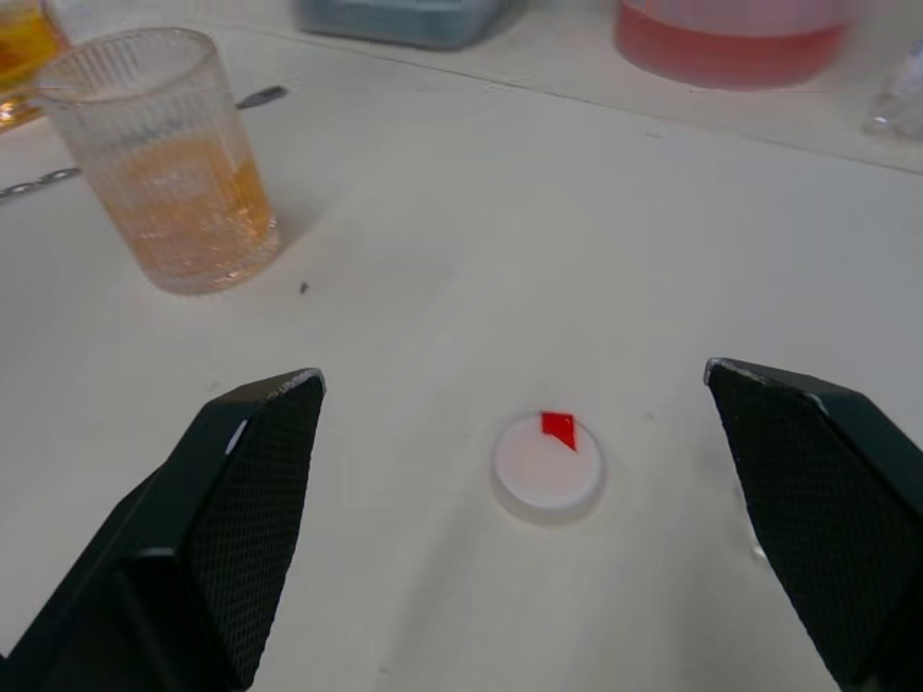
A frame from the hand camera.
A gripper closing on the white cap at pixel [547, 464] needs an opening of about 37 millimetres.
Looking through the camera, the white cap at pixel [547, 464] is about 186 millimetres away.
